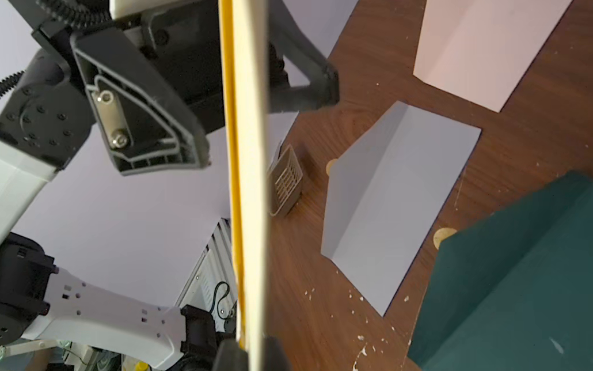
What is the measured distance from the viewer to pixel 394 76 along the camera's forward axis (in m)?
0.614

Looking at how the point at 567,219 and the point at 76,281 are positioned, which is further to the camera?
the point at 76,281

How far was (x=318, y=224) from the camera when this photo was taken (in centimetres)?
63.6

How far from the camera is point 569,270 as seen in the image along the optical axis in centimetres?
37.3

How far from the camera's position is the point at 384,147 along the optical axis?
582mm

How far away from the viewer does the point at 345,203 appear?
1.990 ft

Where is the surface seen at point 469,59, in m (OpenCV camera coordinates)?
(0.210, -0.150, 0.517)

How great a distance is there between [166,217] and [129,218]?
0.074 meters

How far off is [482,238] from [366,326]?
167 mm

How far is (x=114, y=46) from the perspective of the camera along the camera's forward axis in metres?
0.171

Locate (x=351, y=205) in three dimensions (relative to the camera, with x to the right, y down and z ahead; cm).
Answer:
(7.5, 2.4, 59.5)

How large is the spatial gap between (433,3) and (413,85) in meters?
0.126

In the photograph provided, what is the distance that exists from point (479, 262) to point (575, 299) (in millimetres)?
78

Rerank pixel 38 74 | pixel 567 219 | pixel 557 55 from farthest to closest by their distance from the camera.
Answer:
pixel 557 55 → pixel 567 219 → pixel 38 74

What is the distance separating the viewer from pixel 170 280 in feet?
2.811

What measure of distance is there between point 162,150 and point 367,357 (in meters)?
0.395

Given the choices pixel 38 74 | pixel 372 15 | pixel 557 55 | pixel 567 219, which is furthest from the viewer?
pixel 372 15

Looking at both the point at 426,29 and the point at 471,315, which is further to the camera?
the point at 426,29

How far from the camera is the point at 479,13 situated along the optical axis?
527mm

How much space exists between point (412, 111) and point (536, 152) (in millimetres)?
171

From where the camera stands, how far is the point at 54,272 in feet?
1.418

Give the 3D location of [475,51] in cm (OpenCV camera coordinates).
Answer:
(21.6, -15.8, 51.4)

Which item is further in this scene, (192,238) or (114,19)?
(192,238)
